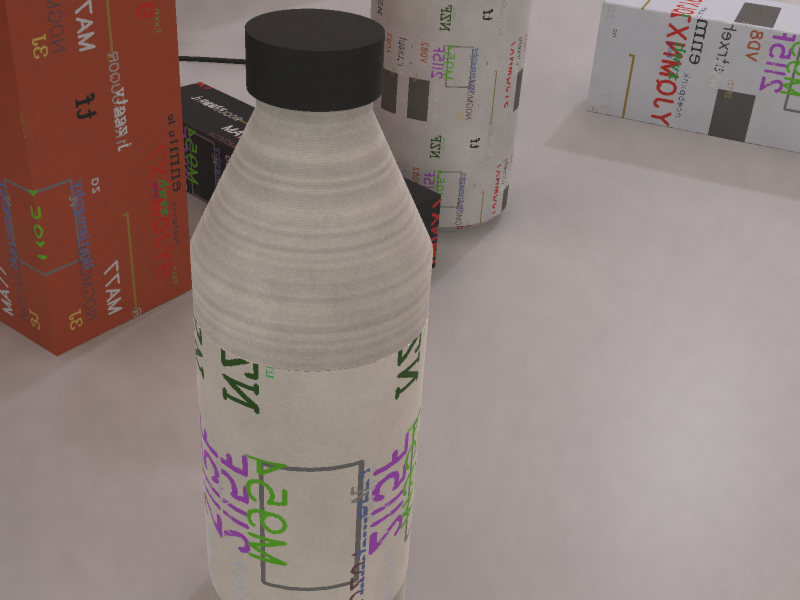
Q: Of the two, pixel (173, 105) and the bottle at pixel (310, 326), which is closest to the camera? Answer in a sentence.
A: It looks like the bottle at pixel (310, 326) is nearer.
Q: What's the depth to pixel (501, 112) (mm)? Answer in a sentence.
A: It's roughly 485 millimeters from the lens.
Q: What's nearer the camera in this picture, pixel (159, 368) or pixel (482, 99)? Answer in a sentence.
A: Pixel (159, 368) sits closer.
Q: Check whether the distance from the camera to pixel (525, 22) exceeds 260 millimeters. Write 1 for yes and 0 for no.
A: 1
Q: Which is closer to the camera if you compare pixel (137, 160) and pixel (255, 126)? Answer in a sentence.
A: Pixel (255, 126) is closer.
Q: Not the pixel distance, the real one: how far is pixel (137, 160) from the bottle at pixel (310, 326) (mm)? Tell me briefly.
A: Around 203 millimeters.
